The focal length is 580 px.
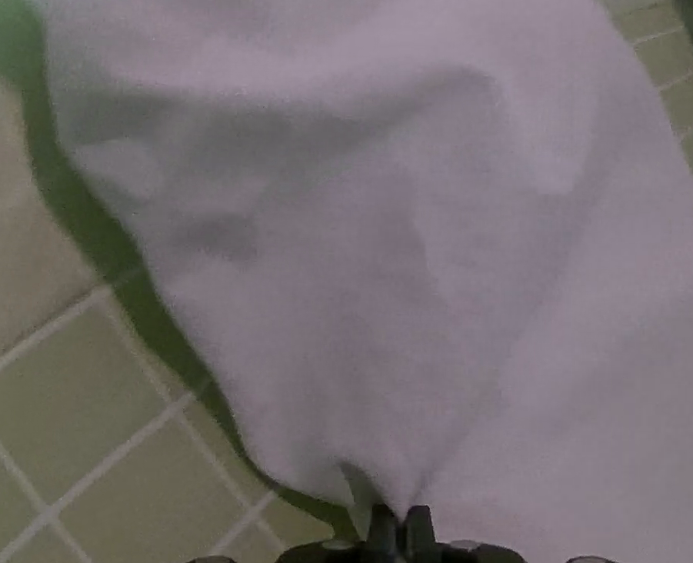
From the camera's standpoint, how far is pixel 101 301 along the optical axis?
0.135 meters

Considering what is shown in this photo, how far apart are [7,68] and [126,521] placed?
0.404 feet

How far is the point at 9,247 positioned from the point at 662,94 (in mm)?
363

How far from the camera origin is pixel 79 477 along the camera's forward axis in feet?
0.403

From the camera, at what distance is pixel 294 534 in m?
0.144

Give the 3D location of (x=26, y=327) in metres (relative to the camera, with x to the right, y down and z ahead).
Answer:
(-0.077, 0.008, 0.124)

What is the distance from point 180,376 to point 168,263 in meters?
0.030

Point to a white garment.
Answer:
(402, 194)

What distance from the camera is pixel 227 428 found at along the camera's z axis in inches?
5.61

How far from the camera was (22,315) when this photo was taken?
124mm

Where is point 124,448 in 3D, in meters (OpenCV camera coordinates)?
(-0.055, 0.039, 0.131)

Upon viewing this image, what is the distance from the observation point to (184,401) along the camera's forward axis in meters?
0.140

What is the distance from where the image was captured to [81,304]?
13.2cm

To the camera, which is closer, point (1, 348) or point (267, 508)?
point (1, 348)

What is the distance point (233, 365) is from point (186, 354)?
0.014 metres

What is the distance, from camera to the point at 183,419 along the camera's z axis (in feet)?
0.459

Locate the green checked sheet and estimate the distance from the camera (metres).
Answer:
[41, 433], 0.120 metres
